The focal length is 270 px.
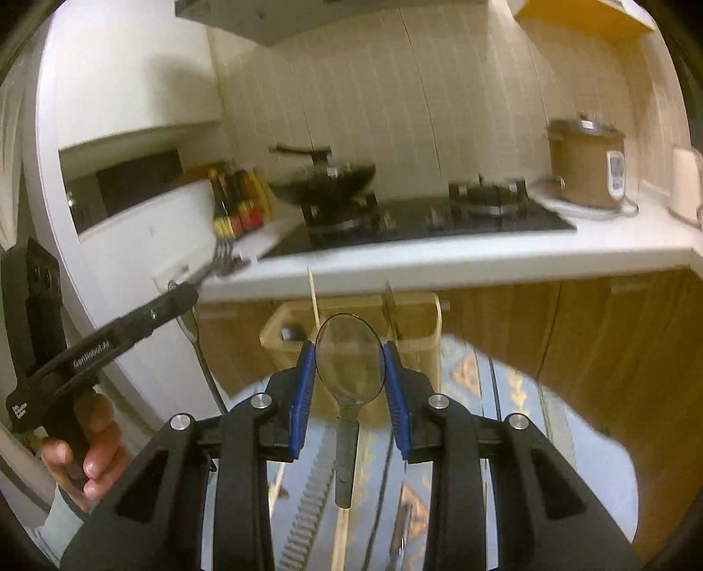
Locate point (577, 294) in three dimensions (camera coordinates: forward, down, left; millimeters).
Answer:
(385, 15, -439)

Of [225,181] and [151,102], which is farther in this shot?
[225,181]

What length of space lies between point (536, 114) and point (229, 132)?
121.0 centimetres

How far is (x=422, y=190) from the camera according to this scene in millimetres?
905

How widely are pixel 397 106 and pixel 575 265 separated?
2.472ft

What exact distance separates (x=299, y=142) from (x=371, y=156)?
0.28 metres

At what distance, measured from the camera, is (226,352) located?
0.72m

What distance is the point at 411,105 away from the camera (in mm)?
758

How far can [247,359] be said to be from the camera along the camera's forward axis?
0.71 meters

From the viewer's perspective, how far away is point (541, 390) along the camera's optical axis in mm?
263

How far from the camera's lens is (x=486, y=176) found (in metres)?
0.82

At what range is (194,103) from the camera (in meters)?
0.73

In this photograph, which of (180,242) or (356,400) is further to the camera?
(180,242)

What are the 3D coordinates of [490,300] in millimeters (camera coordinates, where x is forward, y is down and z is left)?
(441, 25, -253)

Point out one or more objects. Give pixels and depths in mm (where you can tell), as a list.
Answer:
- wok (323, 180): 567 mm
- patterned table (505, 395): 280 mm
- white counter (440, 254): 432 mm
- chopstick (313, 299)
- beige utensil holder (422, 316): 278 mm
- brown rice cooker (587, 164)

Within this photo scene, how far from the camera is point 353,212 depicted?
719 millimetres

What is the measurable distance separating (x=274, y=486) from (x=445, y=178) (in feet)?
3.18

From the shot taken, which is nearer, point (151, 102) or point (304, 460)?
point (304, 460)
